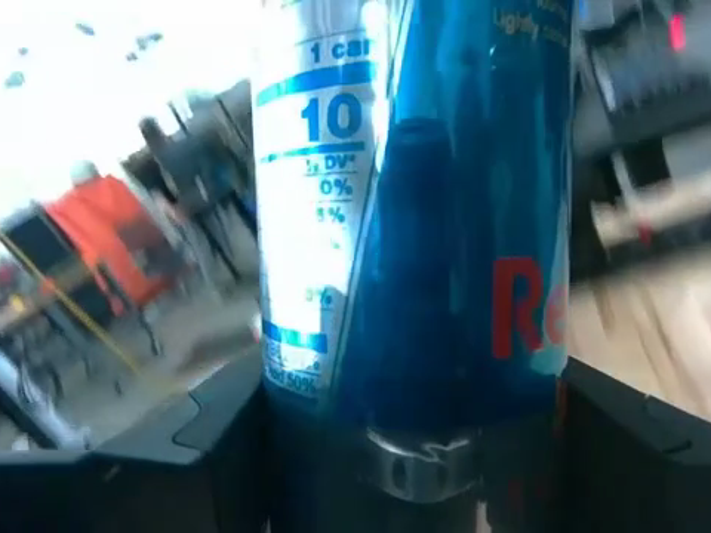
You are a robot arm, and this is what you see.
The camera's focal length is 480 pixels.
> Between pixel (43, 326) and the can at (421, 222), which is at greater depth?
pixel (43, 326)
> I'd like to know the distance between the can at (421, 222) and pixel (116, 327). Report lengths in meters. Leave out the unit.
5.067
> Please determine how far apart pixel (560, 230) and pixel (114, 108) are. Report lengths in meters. Leave out the unit.
4.879
> Of pixel (468, 55) and pixel (114, 108), which is a longer way from the camera?
pixel (114, 108)
